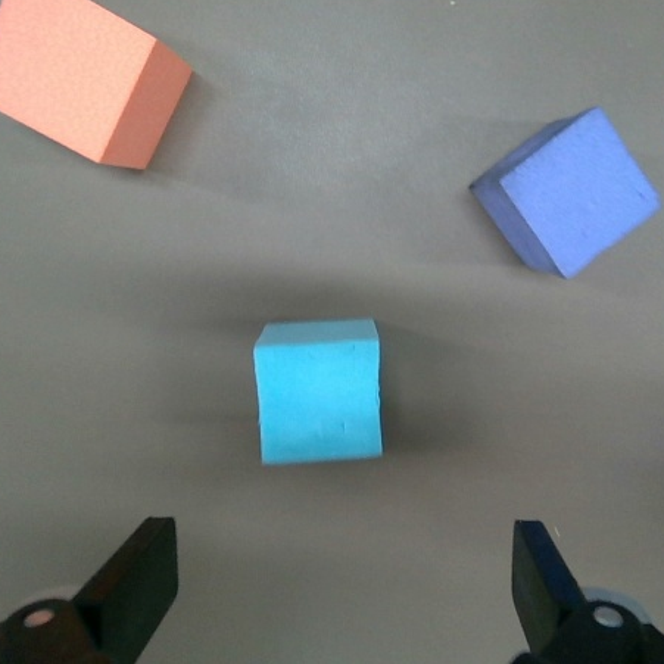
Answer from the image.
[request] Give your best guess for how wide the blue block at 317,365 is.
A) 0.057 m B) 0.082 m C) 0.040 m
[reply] A) 0.057 m
